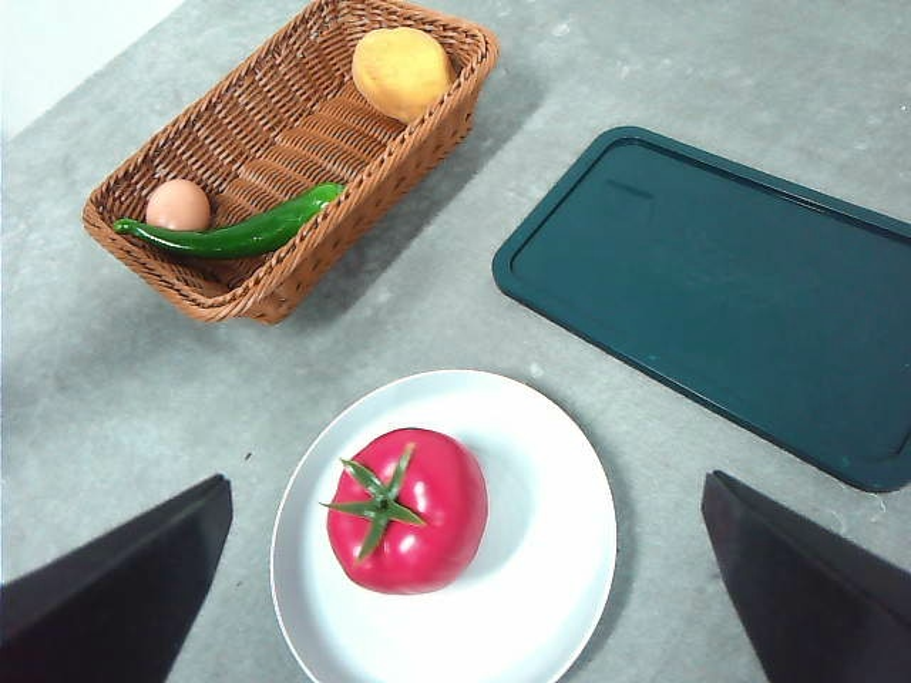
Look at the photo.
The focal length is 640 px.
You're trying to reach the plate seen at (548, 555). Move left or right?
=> It's right for the plate seen at (548, 555).
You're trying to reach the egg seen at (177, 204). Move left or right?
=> It's left for the egg seen at (177, 204).
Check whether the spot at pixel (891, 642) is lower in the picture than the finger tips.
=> Yes.
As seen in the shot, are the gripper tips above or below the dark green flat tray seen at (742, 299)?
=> The gripper tips appear below the dark green flat tray seen at (742, 299) in the shot.
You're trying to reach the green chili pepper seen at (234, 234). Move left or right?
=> It's left for the green chili pepper seen at (234, 234).
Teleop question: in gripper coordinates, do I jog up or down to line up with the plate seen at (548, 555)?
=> In the gripper's frame, pointing straight at the plate seen at (548, 555) requires the gripper to move down.
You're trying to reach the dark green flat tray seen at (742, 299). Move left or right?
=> It's right for the dark green flat tray seen at (742, 299).
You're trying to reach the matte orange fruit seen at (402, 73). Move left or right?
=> It's left for the matte orange fruit seen at (402, 73).
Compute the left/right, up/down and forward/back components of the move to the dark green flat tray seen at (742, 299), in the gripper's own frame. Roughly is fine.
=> The fingertips will meet the dark green flat tray seen at (742, 299) after a gripper-frame move of 16 cm right, 4 cm down and 26 cm forward.
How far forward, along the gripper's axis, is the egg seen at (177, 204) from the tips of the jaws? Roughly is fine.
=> I'd say 37 cm.
